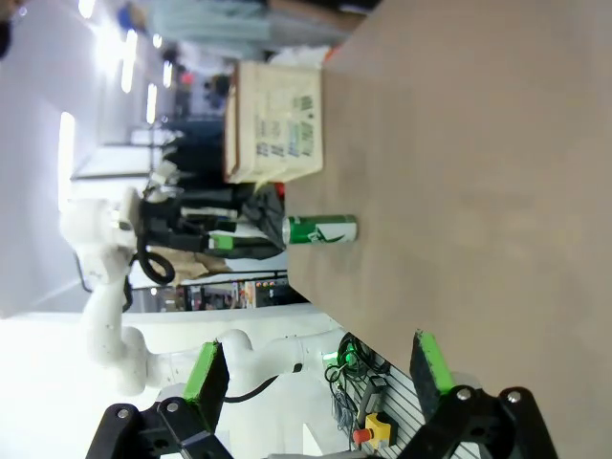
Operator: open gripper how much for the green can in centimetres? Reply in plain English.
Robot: Roughly 4.9 centimeters.
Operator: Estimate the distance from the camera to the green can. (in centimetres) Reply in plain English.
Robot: That's 62.7 centimeters.
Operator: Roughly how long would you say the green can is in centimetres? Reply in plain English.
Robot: It measures roughly 13.7 centimeters.
